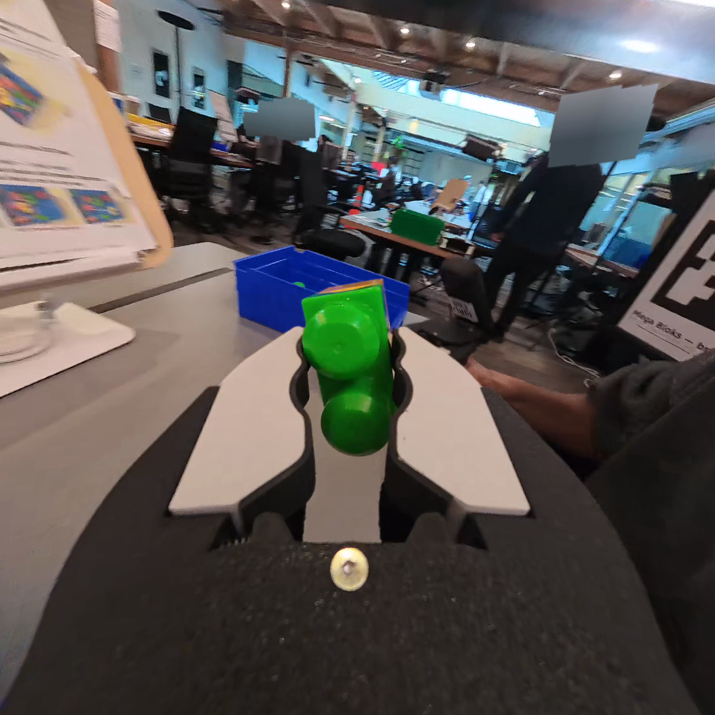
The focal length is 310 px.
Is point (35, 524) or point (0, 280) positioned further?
point (0, 280)

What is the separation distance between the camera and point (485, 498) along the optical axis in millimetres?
64

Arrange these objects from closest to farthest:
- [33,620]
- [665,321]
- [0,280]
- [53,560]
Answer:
[33,620] < [53,560] < [0,280] < [665,321]

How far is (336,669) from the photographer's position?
0.132ft

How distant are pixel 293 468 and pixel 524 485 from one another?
50 mm

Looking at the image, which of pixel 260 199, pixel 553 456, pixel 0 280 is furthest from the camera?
pixel 260 199

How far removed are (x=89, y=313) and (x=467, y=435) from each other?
0.583 m

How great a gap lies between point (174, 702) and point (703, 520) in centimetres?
39.6

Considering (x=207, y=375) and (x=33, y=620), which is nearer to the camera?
(x=33, y=620)

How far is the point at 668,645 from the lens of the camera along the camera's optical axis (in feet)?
0.803

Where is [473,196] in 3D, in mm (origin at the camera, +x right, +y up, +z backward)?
(1701, 2368, -4509)

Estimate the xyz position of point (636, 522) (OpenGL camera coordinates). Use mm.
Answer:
(272, -160, -308)

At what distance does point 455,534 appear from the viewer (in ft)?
0.215

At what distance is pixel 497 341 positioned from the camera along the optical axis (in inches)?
107.38

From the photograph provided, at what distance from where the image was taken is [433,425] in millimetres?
80

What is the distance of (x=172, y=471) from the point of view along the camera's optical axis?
68 mm

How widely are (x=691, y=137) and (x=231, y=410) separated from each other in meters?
6.862

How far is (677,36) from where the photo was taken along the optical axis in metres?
2.722

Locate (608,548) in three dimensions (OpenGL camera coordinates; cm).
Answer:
(4.5, -3.4, -5.6)

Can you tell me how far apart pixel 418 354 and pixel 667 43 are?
15.664ft

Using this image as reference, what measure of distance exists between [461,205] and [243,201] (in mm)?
2553

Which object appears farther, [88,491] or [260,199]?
[260,199]

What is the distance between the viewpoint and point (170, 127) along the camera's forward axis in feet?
8.512
